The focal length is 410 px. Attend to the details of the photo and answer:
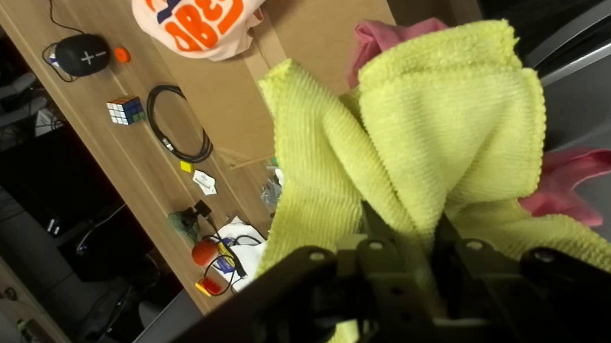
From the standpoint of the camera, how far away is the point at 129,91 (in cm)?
113.6

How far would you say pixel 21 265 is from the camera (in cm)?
292.6

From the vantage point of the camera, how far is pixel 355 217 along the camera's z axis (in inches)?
5.97

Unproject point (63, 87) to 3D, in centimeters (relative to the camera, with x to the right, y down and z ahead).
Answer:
(-71.8, -25.1, 127.3)

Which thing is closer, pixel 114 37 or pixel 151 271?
pixel 114 37

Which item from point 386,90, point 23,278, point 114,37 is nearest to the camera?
point 386,90

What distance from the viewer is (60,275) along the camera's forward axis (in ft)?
10.20

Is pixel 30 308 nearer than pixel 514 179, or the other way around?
pixel 514 179

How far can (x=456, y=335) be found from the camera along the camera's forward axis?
0.293 feet

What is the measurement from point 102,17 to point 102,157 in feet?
1.60

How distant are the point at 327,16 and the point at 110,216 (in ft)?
9.17

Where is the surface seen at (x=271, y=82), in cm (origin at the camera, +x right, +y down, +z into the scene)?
(-1.2, -3.3, 15.6)

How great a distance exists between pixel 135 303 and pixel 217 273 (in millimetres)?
2067

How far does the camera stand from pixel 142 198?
1.37 metres

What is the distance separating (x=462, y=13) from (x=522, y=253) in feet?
2.00

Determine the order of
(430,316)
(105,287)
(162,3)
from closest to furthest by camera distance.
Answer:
(430,316)
(162,3)
(105,287)

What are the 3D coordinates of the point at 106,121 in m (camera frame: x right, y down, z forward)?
(-0.588, -0.149, 1.258)

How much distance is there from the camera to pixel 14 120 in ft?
9.42

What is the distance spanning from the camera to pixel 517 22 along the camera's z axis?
123.5 centimetres

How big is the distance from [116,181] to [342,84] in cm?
112.3

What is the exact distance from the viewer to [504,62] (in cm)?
13.7

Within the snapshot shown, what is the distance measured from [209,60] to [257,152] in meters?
0.15

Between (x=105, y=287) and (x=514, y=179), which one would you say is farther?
(x=105, y=287)
